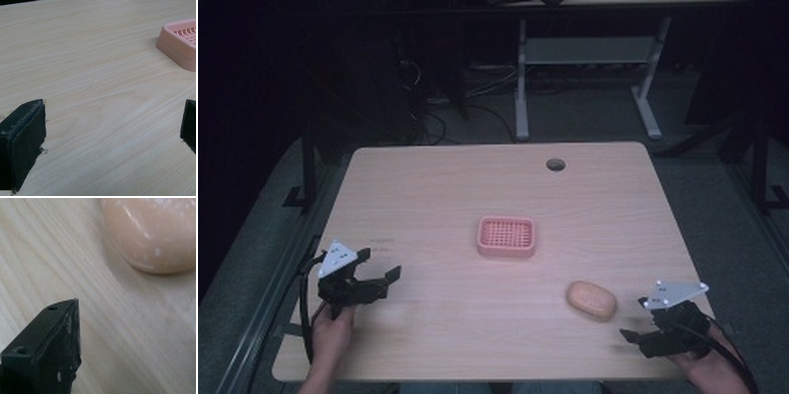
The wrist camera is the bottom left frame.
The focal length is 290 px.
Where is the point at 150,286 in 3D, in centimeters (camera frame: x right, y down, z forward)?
(2.5, -0.5, 13.8)

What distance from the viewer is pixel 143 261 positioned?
12.3cm

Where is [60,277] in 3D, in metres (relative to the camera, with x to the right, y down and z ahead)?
(-0.017, -0.009, 0.143)

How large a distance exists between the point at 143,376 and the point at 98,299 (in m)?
0.04

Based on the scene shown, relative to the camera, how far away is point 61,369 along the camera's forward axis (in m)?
0.08

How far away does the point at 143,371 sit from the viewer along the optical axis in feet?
0.41

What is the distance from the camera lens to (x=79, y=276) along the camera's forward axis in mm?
143

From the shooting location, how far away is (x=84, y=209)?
15.5cm

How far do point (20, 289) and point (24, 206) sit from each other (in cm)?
4.6

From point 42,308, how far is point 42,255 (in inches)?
1.04

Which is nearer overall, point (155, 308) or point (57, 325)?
point (57, 325)

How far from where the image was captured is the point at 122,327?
13.3 centimetres

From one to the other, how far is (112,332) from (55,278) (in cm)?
3.8

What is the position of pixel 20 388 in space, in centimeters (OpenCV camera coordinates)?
(-1.7, 2.1, 6.8)

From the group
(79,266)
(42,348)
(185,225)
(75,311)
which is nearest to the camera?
(42,348)

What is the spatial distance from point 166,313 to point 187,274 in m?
0.02

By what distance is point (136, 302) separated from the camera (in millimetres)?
136

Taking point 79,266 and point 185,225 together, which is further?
point 79,266

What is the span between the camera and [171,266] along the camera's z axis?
0.12 m

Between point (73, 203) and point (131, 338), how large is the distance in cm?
7.7

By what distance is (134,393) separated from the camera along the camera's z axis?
0.406ft

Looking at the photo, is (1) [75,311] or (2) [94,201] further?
(2) [94,201]

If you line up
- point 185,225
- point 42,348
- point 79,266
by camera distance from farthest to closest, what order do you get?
point 79,266 > point 185,225 > point 42,348
